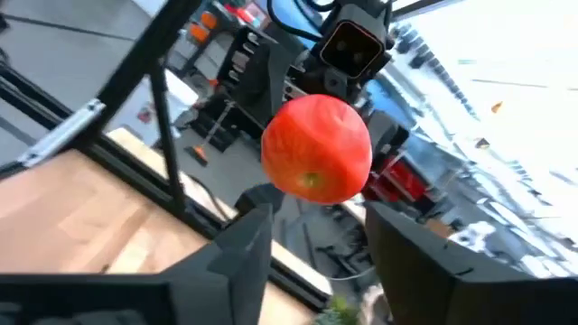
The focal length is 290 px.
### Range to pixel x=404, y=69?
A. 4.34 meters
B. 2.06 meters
A. 4.34 meters

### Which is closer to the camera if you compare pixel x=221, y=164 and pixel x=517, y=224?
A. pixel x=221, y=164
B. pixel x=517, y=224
A. pixel x=221, y=164

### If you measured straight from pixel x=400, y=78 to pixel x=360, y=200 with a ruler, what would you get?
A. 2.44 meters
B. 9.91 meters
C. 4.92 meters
A. 2.44 meters

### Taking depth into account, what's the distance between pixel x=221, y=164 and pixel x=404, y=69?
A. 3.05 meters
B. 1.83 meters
A. 3.05 meters

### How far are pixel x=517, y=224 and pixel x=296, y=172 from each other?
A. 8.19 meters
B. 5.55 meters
B. 5.55 meters

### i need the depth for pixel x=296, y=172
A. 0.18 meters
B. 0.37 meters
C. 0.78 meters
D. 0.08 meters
A. 0.18 meters

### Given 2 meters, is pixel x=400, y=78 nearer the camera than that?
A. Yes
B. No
B. No

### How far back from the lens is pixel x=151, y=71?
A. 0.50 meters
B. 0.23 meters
A. 0.50 meters

